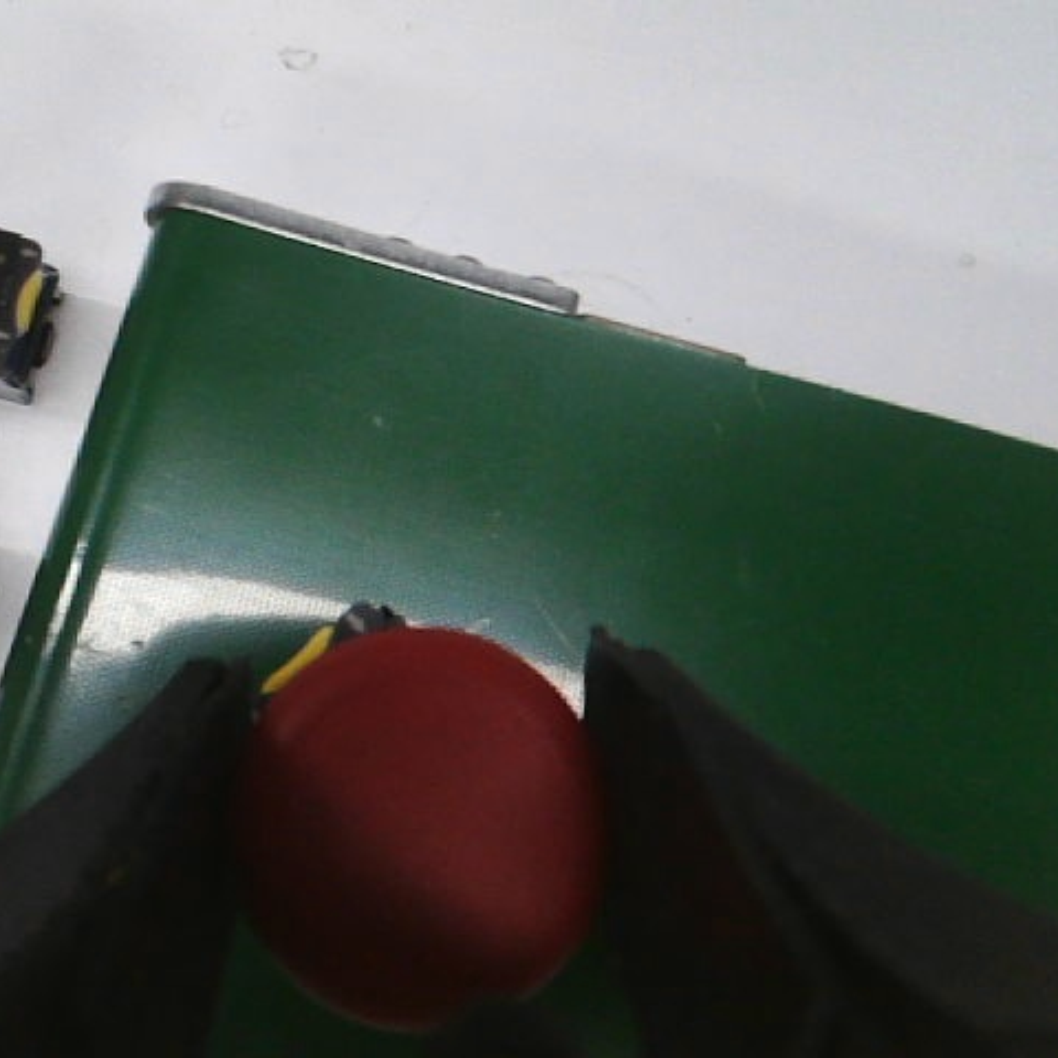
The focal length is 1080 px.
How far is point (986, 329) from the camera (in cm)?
28.2
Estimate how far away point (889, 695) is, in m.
0.190
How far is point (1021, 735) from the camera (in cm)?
19.0
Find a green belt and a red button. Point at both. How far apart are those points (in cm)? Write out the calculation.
Green belt: pixel (765, 574), depth ≈ 19.2 cm
Red button: pixel (417, 823), depth ≈ 10.8 cm
Gap in the image plane ≈ 6.4 cm
Depth gap = 19.2 − 10.8 = 8.4 cm
Total distance = √(gap in the image plane² + depth gap²) = √(6.4² + 8.4²) = 10.6 cm
